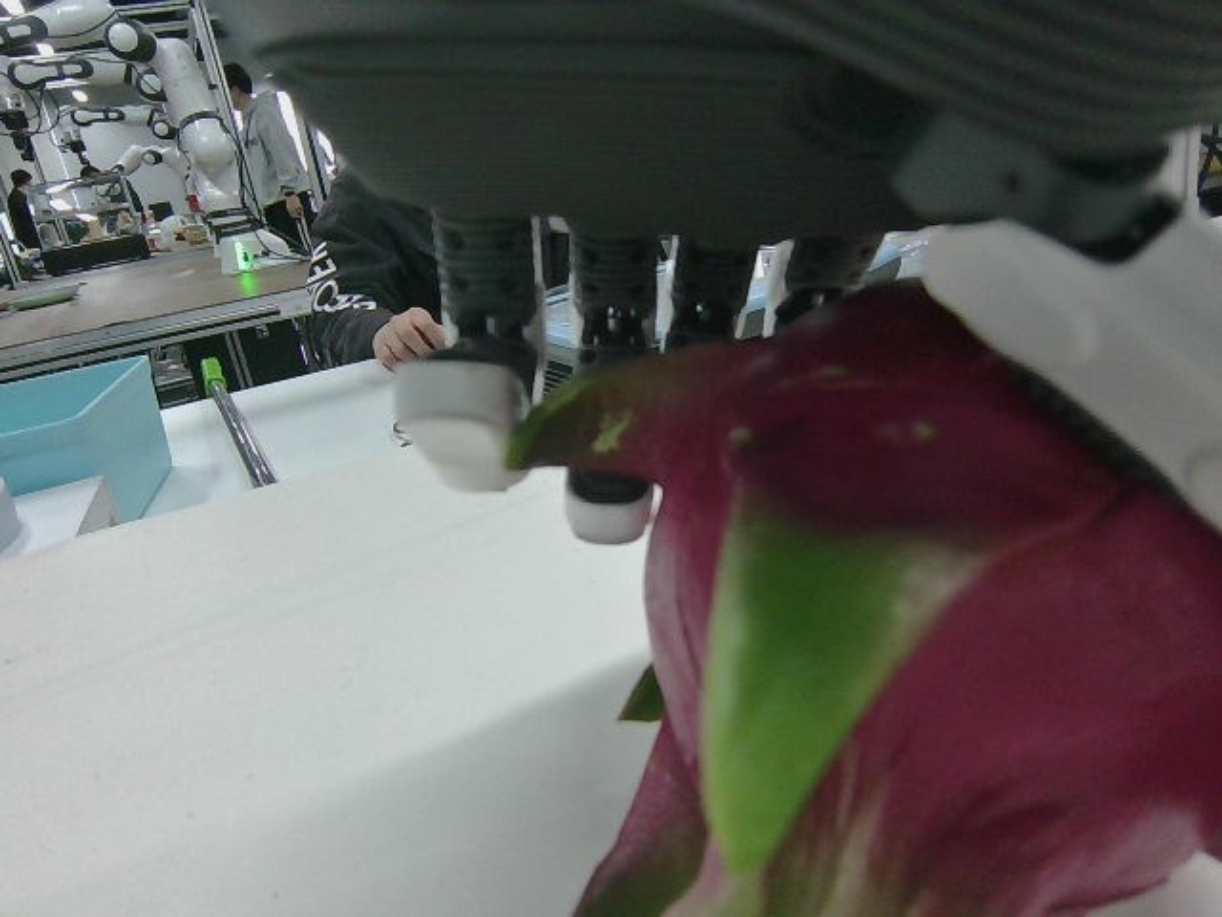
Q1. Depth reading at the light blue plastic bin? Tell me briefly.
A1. In this image, the depth of the light blue plastic bin is roughly 25.5 in.

